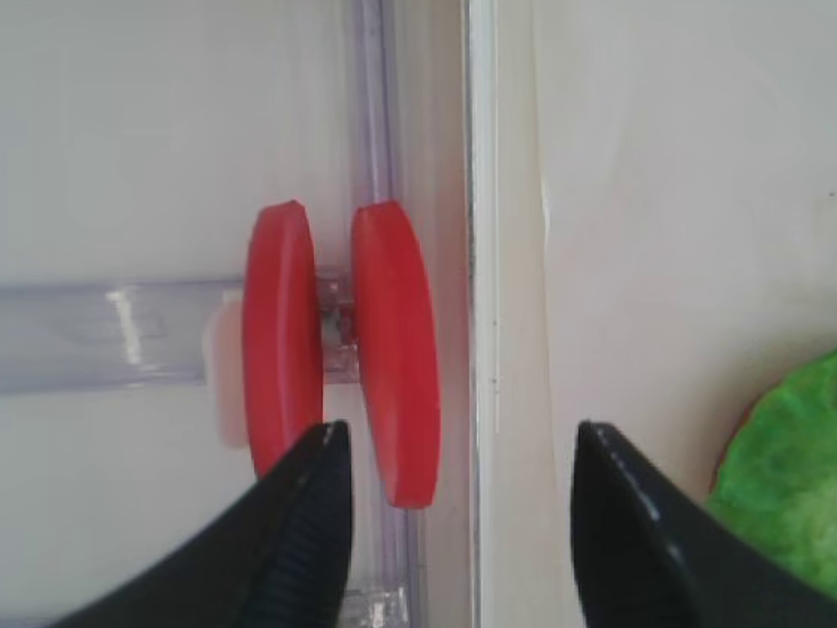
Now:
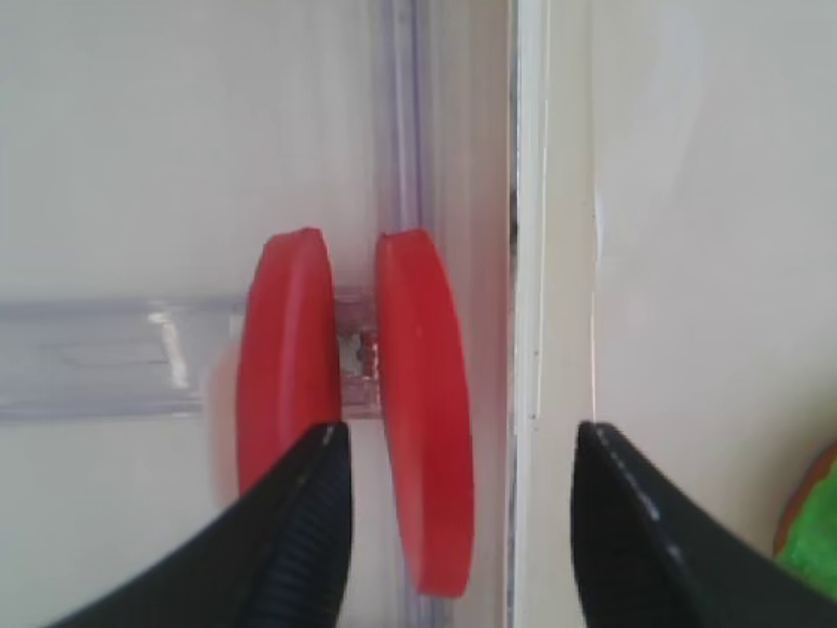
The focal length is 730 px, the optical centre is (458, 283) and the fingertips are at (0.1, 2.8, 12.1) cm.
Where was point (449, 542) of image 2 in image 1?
[418, 465]
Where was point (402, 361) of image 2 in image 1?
[379, 319]
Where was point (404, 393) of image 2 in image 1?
[380, 348]
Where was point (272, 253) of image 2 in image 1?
[265, 222]
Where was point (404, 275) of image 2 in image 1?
[380, 242]
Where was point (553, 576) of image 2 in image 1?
[515, 510]
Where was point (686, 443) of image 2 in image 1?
[629, 395]
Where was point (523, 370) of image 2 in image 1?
[484, 337]
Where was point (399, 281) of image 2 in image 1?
[376, 248]
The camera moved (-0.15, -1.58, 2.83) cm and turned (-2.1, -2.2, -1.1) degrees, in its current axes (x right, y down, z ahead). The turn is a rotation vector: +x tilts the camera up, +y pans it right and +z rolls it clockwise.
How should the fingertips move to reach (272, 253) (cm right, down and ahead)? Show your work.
Same point in image 1: (265, 222)
Lens distortion: small
Corrected for the turn = (265, 222) rotated by (2.1, 2.2, 1.1) degrees = (295, 192)
Shift in y = 192 - 253 = -61 px
Pixels from centre = 192 - 283 = -91 px
Depth = (focal length * move down - pixels from centre * move ahead) / shift = (730 * (-1.58) - (-91) * 2.83) / (-61) = (-1153.4 - (-257.53)) / (-61) = -895.87 / (-61) = 14.7 cm
Right of the camera = (x - centre x) * depth / focal length = (272 - 458) * 14.7 / 730 = -3.7 cm
Down from the camera = (y - centre y) * depth / focal length = (253 - 283) * 14.7 / 730 = -0.6 cm
From the fingertips = (right, down, depth) - fingertips = (-3.7, -0.6, 14.7) - (0.1, 2.8, 12.1) = (-3.8, -3.4, 2.6) cm
Between the fingers? no
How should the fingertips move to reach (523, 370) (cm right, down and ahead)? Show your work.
Same point in image 1: (484, 337)
Lens distortion: small
Corrected for the turn = (484, 337) rotated by (2.1, 2.2, 1.1) degrees = (511, 311)
Shift in y = 311 - 370 = -59 px
Pixels from centre = 311 - 283 = 28 px
Depth = (focal length * move down - pixels from centre * move ahead) / shift = (730 * (-1.58) - 28 * 2.83) / (-59) = (-1153.4 - 79.24) / (-59) = -1232.64 / (-59) = 20.9 cm
Right of the camera = (x - centre x) * depth / focal length = (523 - 458) * 20.9 / 730 = 1.9 cm
Down from the camera = (y - centre y) * depth / focal length = (370 - 283) * 20.9 / 730 = 2.5 cm
From the fingertips = (right, down, depth) - fingertips = (1.9, 2.5, 20.9) - (0.1, 2.8, 12.1) = (1.8, -0.3, 8.8) cm
Between the fingers? no
